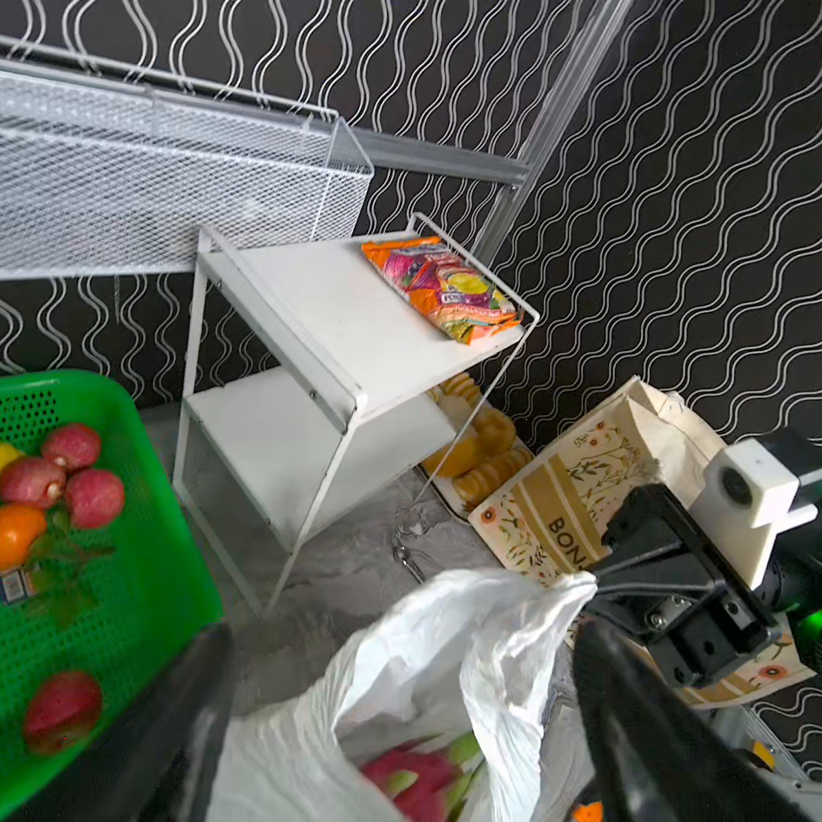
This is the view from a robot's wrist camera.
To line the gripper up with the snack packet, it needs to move 43 mm right.
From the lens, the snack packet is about 461 mm away.
